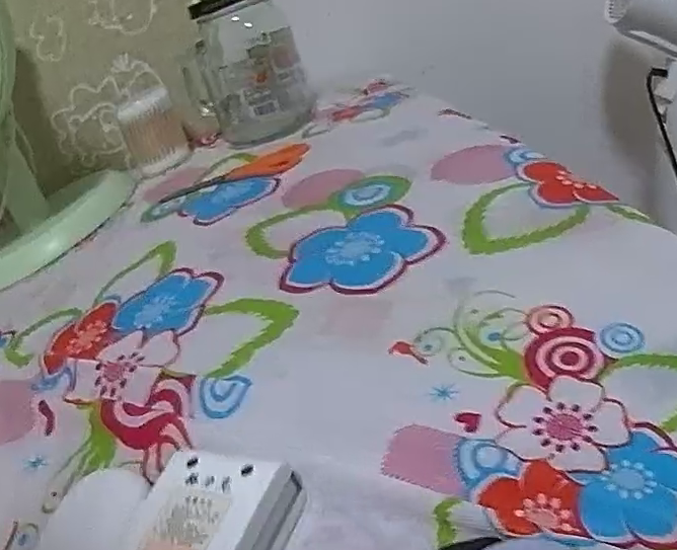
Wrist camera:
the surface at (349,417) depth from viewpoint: 8.2 in
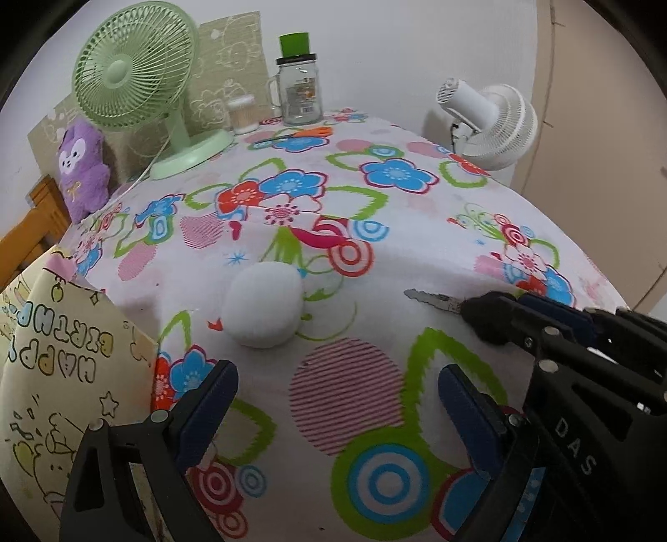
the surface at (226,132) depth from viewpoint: 15.1 in
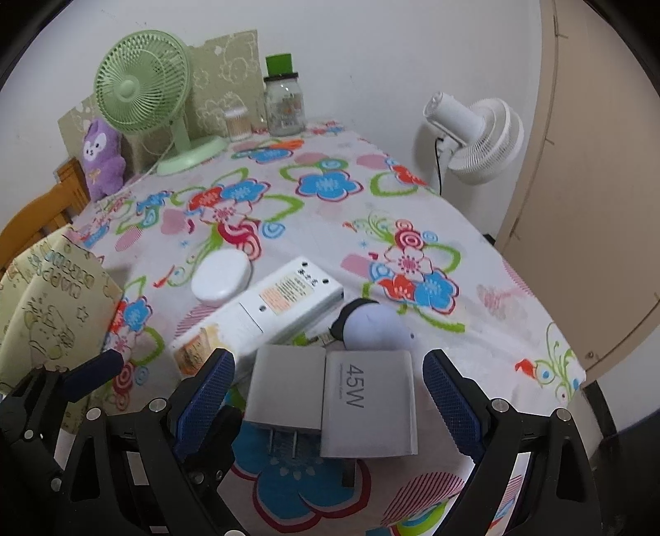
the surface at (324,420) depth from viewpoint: 4.2 in
